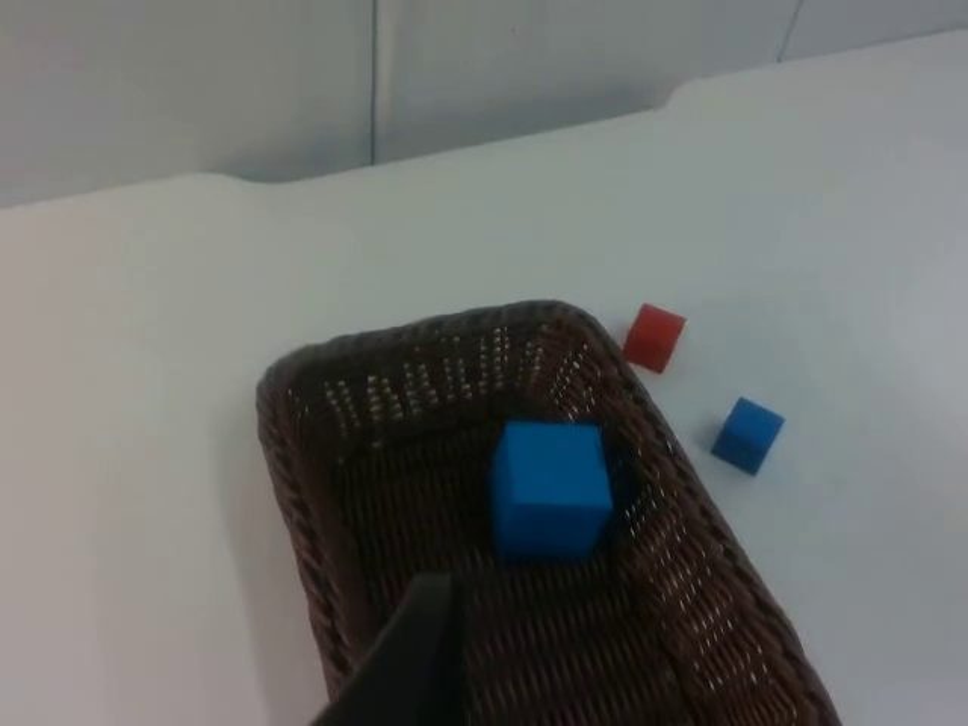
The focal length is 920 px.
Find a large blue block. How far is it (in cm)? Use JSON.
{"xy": [552, 487], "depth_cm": 44.4}
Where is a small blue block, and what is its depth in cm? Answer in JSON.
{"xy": [749, 433], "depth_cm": 53.1}
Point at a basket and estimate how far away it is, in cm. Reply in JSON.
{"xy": [289, 456], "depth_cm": 44.2}
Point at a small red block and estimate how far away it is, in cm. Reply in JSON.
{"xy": [654, 338], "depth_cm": 57.6}
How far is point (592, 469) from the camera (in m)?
0.45
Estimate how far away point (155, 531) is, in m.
0.48
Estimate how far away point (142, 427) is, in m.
0.53
